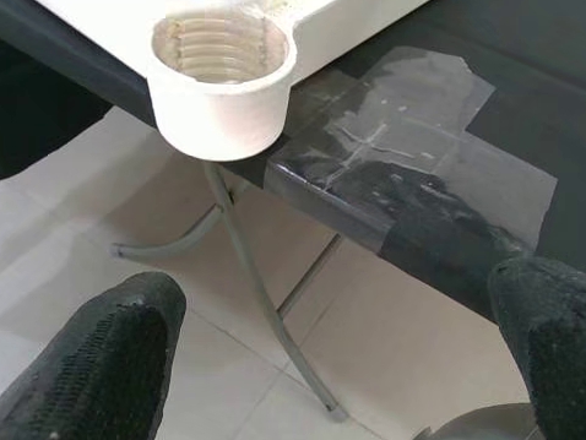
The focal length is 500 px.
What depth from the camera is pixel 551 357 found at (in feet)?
0.251

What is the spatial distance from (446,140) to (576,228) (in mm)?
76

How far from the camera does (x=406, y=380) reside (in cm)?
89.2

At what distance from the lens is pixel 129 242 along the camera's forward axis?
38.56 inches

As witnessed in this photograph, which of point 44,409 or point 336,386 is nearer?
point 44,409

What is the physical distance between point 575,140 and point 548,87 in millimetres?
44

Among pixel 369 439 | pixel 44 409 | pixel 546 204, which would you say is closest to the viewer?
pixel 44 409

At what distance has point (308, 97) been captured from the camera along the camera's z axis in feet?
0.904

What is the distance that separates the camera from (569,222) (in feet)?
0.759

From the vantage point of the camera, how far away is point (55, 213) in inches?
39.37

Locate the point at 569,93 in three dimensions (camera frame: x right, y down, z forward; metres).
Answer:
(0.162, -0.074, 0.290)

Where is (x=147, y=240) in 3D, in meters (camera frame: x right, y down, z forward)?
(-0.281, 0.041, 0.988)

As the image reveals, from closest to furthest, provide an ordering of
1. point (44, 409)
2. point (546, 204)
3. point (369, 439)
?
point (44, 409)
point (546, 204)
point (369, 439)

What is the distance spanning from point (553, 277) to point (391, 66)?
239 millimetres

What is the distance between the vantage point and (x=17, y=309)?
86.6 cm

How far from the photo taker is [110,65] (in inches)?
10.37

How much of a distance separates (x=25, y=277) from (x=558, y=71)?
89.7 centimetres

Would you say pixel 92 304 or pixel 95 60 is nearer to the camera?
pixel 92 304

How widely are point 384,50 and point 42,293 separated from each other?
0.799 meters

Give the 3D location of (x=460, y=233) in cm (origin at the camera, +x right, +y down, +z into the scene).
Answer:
(7.6, 0.6, 22.5)

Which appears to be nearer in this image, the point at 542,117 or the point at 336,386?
the point at 542,117

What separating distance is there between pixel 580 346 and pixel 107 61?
0.259m

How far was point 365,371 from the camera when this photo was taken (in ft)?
2.936
